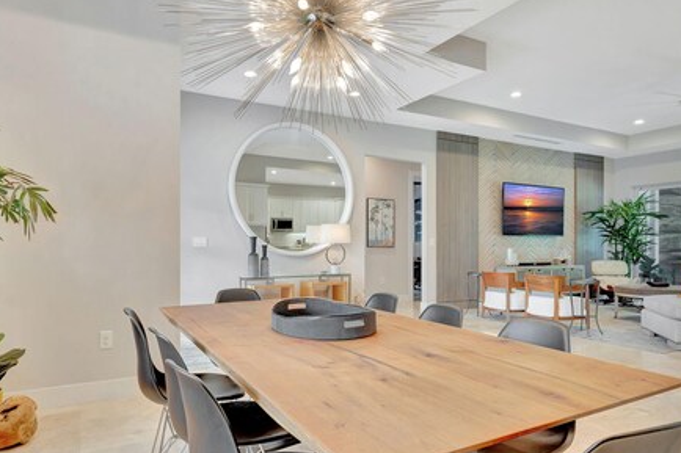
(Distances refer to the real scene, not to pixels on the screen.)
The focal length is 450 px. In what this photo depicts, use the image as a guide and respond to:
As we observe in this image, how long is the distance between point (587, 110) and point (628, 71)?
61.5 inches

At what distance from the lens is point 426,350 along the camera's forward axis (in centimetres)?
149

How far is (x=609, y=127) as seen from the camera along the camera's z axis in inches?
294

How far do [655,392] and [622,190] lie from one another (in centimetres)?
905

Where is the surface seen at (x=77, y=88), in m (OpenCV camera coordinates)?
(-1.71, -0.89, 2.98)

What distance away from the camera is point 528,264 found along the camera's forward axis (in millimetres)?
7641

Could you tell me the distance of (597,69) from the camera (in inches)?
193

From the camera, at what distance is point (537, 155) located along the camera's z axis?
7993mm

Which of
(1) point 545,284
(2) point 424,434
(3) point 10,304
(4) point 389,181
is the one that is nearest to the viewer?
(2) point 424,434

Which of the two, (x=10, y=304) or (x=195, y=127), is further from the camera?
(x=195, y=127)

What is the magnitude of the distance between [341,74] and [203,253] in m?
3.30

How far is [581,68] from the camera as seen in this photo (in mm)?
4862

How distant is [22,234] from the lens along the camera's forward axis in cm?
280

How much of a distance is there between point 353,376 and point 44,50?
298 centimetres

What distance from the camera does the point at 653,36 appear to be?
411cm

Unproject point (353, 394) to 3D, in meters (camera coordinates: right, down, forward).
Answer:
(0.03, 0.39, 1.03)

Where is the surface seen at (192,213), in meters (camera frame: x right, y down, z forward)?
(-1.60, -0.13, 4.89)

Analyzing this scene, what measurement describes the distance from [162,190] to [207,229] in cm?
178

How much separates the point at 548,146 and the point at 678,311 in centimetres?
413

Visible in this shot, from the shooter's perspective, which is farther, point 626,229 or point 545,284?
point 626,229

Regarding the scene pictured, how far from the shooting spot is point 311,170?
5.68 metres

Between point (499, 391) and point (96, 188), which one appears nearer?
point (499, 391)

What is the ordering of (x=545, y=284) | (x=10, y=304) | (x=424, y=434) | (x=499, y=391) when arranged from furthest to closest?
1. (x=545, y=284)
2. (x=10, y=304)
3. (x=499, y=391)
4. (x=424, y=434)
